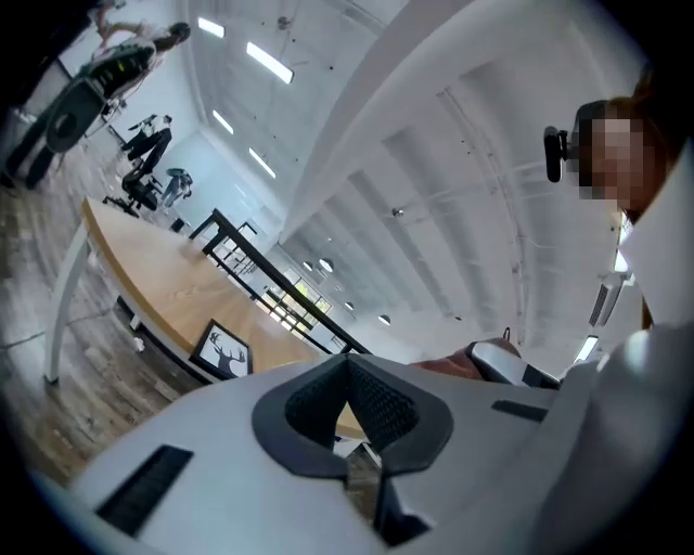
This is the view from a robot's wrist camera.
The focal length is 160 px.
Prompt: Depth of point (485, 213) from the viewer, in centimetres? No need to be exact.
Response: Approximately 198 centimetres.

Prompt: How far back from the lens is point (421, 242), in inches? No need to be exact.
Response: I'd say 140 inches.

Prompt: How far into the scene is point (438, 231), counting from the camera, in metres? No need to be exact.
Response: It's 2.97 metres away.

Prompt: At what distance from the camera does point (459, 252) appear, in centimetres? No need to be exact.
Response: About 294 centimetres from the camera.

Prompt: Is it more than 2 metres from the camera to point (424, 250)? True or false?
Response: true

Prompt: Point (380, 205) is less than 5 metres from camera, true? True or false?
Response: true

